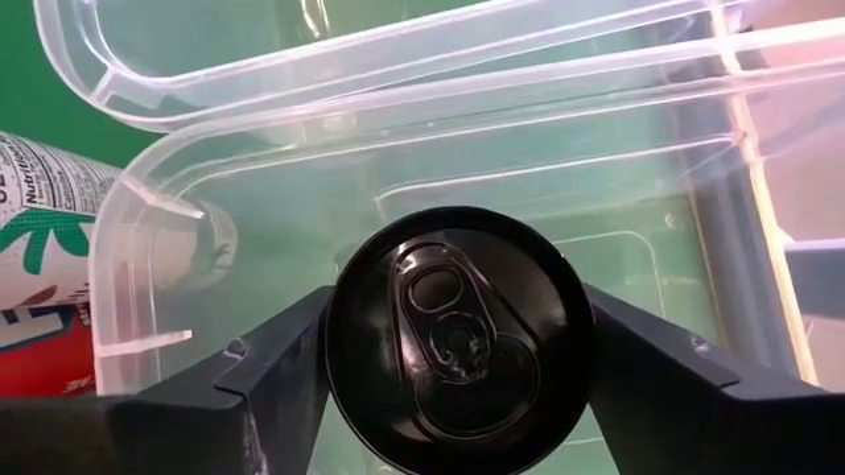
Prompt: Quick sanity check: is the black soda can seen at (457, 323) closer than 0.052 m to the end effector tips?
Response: yes

